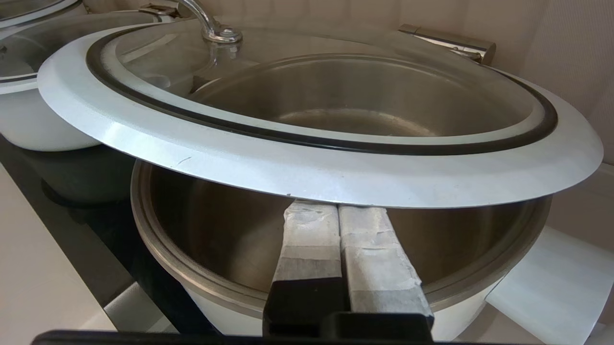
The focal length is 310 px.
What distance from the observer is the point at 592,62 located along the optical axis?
0.959 ft

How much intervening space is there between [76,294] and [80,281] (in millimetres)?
13

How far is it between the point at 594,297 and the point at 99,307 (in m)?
0.361

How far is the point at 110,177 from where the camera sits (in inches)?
16.49

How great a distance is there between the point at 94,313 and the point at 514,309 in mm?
327

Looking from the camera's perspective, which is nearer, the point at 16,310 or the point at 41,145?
the point at 16,310

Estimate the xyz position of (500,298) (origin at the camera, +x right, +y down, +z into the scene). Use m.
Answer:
(0.111, 0.072, 0.177)

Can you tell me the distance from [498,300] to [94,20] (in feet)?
2.435

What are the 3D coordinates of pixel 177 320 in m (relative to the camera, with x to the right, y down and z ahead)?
(-0.112, 0.126, 0.262)

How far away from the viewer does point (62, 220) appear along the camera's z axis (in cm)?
36.3

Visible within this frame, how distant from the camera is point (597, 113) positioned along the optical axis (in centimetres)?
30.8

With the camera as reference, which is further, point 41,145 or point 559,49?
point 41,145

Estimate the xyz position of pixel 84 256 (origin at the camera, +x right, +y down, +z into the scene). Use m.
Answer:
(-0.236, 0.086, 0.321)

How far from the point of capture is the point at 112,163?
17.49 inches

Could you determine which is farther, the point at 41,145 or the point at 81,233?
the point at 41,145

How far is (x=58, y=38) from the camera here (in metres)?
0.551

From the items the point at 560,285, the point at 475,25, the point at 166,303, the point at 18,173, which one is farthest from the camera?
the point at 18,173

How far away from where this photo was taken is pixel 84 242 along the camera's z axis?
335mm

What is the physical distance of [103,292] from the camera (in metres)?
0.287

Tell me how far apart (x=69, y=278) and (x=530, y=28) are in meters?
0.524

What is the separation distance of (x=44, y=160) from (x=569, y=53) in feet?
2.223

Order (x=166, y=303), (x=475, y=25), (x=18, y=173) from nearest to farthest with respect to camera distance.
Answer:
(x=166, y=303), (x=475, y=25), (x=18, y=173)

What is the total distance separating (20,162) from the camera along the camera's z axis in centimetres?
46.0
